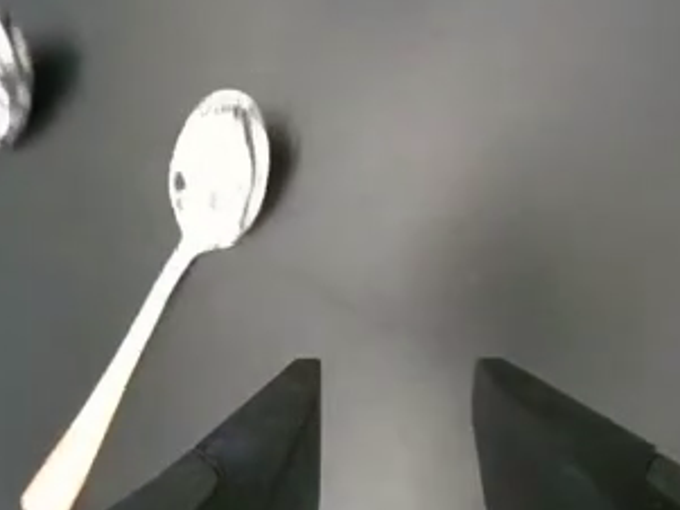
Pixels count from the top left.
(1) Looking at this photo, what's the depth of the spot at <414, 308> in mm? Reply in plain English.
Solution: From where the picture was taken, the spot at <414, 308> is about 246mm away.
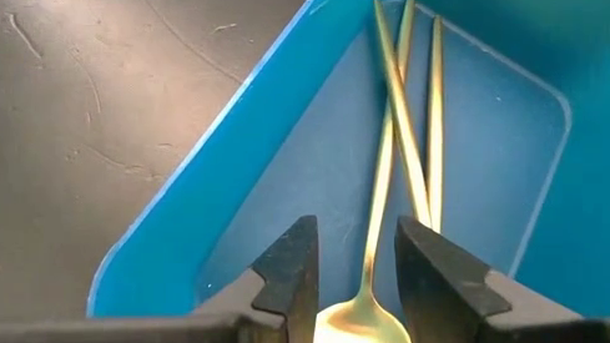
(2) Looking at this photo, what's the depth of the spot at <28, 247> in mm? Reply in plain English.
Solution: From where the picture was taken, the spot at <28, 247> is about 148mm away.
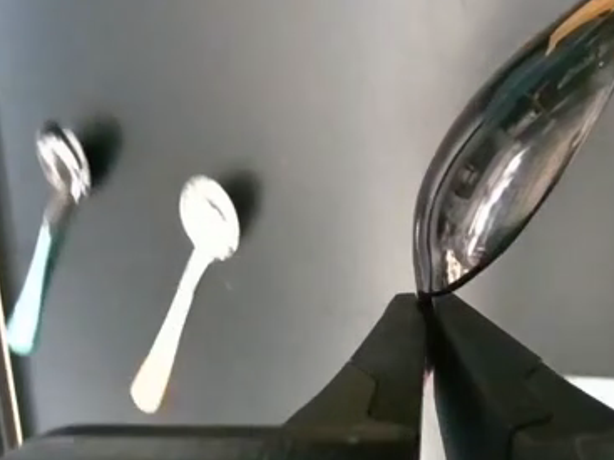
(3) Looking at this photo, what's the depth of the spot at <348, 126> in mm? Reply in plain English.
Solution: From where the picture was taken, the spot at <348, 126> is about 274mm away.
